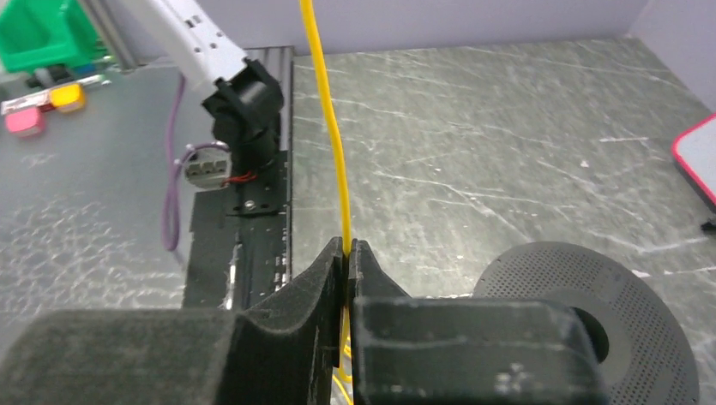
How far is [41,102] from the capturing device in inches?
24.09

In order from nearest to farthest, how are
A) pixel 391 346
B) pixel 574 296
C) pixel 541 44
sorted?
pixel 391 346 → pixel 574 296 → pixel 541 44

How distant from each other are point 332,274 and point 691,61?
0.858 metres

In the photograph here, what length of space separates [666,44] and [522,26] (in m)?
0.267

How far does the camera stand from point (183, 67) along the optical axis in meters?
0.412

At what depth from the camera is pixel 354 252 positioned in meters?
0.121

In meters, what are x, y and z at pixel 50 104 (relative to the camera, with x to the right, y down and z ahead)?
(-0.508, -0.161, 0.615)

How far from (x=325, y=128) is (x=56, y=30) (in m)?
0.553

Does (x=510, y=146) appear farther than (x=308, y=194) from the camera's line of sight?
Yes

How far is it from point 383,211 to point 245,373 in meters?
0.470

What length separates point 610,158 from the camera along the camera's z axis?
55.4 centimetres

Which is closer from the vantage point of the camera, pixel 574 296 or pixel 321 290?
pixel 321 290

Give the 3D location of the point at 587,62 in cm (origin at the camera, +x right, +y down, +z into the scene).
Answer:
(44.0, -26.7, 69.6)

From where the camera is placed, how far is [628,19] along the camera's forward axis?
748 millimetres

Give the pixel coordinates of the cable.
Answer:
(338, 144)

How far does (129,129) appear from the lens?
1.954 feet

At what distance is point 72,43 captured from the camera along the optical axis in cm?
63.0

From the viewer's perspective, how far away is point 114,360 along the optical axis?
1.22 inches

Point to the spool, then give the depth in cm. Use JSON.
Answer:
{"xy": [621, 288], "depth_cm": 36.4}
